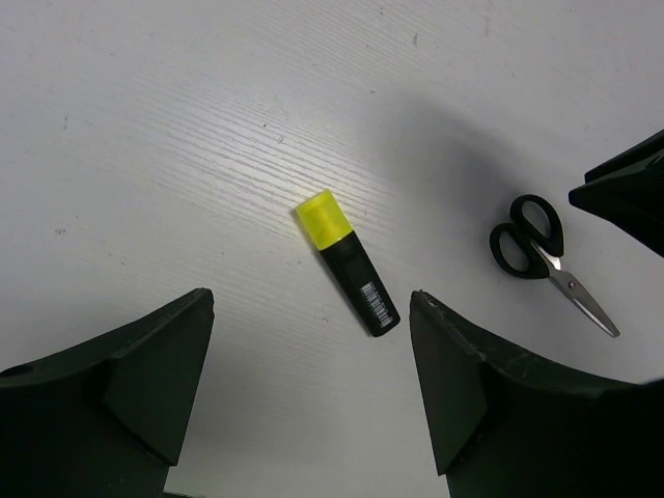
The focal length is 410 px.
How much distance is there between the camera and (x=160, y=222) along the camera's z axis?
0.819 ft

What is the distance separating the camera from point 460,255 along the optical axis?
305 mm

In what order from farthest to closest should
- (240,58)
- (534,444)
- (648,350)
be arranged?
(648,350) → (240,58) → (534,444)

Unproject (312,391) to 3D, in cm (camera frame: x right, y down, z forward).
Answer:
(-0.8, 9.4, 27.7)

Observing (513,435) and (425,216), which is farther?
(425,216)

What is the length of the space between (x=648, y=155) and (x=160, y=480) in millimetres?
283

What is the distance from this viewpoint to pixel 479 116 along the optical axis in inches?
12.12

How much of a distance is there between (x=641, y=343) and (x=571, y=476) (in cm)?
38.9

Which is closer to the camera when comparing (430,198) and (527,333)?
(430,198)

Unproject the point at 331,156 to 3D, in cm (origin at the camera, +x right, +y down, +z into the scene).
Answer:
(0.5, -6.6, 27.8)

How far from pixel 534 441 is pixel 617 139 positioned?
37.9 cm

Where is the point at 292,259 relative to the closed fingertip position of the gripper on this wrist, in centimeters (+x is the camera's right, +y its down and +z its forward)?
(-1.6, -1.2, 12.2)

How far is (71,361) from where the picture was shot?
8.1 centimetres

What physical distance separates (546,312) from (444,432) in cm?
26.6

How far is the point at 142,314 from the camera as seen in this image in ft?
0.814

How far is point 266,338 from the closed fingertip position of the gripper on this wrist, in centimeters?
12.9

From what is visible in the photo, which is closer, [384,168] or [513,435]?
[513,435]

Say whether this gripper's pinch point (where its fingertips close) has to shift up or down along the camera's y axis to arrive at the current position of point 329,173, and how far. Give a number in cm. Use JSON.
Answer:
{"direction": "up", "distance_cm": 7.1}

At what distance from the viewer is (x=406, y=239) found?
293 millimetres

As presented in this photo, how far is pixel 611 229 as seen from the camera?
34.4 centimetres

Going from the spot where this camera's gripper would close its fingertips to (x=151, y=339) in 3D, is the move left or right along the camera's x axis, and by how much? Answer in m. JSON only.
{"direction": "left", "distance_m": 0.037}

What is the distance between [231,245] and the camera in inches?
10.28

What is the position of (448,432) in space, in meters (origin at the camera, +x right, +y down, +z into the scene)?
(0.031, 0.045, 0.102)

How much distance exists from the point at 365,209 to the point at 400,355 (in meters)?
0.108

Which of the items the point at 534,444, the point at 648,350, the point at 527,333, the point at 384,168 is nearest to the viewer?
the point at 534,444

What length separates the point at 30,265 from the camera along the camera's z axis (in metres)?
0.232
